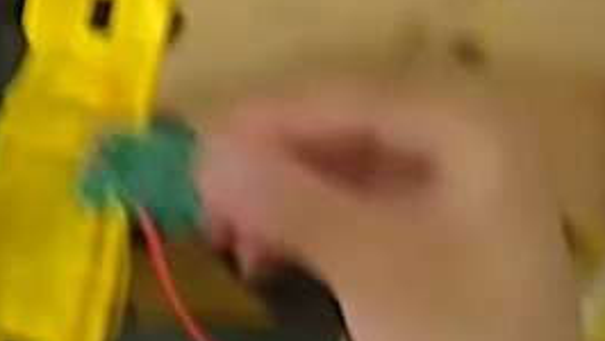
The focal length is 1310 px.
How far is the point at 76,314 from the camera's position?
391 millimetres

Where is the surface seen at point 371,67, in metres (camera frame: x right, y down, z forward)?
(0.024, -0.037, 0.463)

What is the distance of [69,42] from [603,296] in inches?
7.99

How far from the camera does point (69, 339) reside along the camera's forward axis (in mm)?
393

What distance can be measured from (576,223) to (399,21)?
0.095 meters

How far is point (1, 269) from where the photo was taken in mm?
388

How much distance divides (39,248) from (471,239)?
0.133m

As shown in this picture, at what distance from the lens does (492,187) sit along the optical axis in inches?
12.86

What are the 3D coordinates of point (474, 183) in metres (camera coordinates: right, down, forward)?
(0.042, 0.003, 0.328)

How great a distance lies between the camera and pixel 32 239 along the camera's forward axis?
387 mm

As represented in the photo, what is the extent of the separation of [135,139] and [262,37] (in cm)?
17.8

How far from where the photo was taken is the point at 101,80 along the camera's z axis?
37.7 centimetres

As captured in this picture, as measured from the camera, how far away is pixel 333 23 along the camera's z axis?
46.9 cm

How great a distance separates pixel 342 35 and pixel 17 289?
0.499ft

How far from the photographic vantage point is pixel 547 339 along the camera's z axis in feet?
1.111

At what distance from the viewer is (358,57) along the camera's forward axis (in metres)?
0.466

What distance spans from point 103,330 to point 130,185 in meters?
0.090

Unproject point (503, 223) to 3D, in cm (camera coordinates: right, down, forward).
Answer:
(5.0, 1.3, 32.8)
